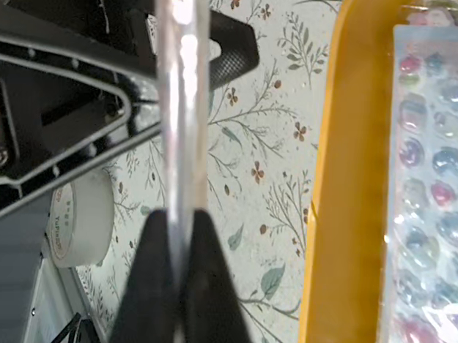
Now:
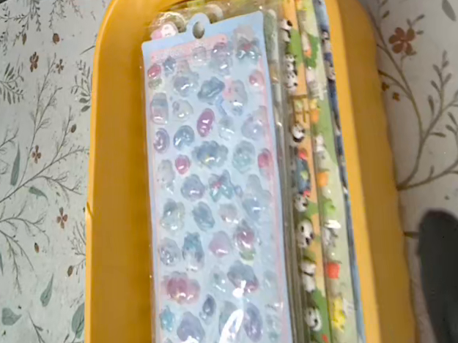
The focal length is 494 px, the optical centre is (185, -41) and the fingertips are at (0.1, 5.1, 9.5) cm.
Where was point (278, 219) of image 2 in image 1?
out of view
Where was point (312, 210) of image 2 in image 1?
out of view
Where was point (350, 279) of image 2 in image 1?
out of view
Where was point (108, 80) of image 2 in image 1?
[347, 69]
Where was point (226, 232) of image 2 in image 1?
out of view
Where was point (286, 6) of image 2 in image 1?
out of view
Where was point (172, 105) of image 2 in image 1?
[434, 116]
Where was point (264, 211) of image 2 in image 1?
out of view
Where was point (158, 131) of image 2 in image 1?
[409, 140]
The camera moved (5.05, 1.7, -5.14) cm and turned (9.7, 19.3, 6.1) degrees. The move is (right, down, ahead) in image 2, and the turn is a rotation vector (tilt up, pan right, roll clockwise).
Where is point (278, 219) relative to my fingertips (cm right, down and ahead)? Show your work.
Same point in image 1: out of view, so can't triangulate
Depth ≈ 22.2 cm
Right of the camera ≈ 4.2 cm
Down from the camera ≈ 11.0 cm
Offset = (right, down, depth) − fingertips = (4.2, 11.0, 22.2) − (0.1, 5.1, 9.5) = (4.1, 5.9, 12.7) cm
Would closing now pinch that exact spot? no
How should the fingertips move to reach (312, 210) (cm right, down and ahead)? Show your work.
Same point in image 1: out of view, so can't triangulate
Depth ≈ 22.3 cm
Right of the camera ≈ 5.8 cm
Down from the camera ≈ 10.6 cm
Offset = (right, down, depth) − fingertips = (5.8, 10.6, 22.3) − (0.1, 5.1, 9.5) = (5.7, 5.5, 12.8) cm
Would closing now pinch that exact spot? no
